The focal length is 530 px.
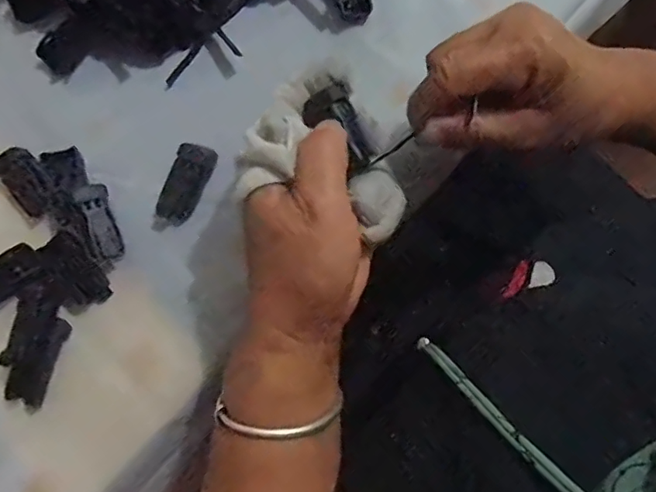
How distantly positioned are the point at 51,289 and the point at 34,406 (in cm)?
6.5

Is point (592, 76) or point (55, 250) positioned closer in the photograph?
point (592, 76)

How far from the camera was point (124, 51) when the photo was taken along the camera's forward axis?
0.361 meters

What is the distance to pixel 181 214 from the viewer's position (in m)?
0.336

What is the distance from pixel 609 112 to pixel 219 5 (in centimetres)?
25.7

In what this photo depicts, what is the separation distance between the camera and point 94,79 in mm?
367

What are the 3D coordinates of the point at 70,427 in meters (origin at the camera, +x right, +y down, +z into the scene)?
(-0.142, 0.100, 0.336)

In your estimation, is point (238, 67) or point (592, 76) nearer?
point (592, 76)

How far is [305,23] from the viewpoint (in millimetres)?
350

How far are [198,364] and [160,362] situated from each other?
0.074 feet

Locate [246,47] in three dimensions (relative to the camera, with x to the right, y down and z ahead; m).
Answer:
(-0.053, -0.132, 0.353)

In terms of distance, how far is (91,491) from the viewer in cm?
33.0

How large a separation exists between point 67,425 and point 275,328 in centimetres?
16.5

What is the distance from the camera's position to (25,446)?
0.336 metres

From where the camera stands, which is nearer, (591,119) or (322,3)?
(591,119)

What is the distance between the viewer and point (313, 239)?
231mm

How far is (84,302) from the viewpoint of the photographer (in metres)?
0.343

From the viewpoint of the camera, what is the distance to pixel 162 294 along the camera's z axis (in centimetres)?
33.4

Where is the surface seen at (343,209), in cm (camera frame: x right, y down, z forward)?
(0.8, -1.7, 23.9)

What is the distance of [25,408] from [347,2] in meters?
0.304

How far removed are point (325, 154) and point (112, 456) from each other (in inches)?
8.54
